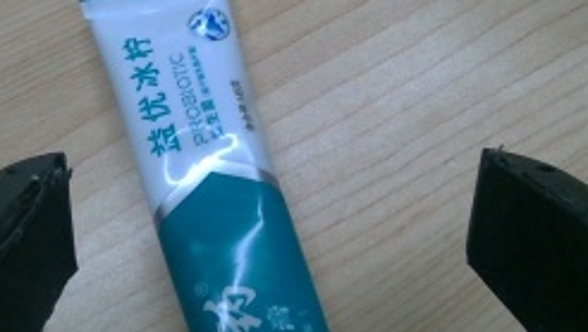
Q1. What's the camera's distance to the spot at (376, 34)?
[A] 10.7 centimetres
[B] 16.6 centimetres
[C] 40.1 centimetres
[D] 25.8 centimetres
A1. B

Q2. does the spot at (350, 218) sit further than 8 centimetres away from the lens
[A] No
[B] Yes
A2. B

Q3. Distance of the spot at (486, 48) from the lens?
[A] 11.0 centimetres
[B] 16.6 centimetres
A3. B

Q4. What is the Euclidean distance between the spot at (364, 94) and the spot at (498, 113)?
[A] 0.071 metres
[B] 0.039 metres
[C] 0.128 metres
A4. B

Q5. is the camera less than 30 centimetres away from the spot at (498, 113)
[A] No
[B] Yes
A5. B

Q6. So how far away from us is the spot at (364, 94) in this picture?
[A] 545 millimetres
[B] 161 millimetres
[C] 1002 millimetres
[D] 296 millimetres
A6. B

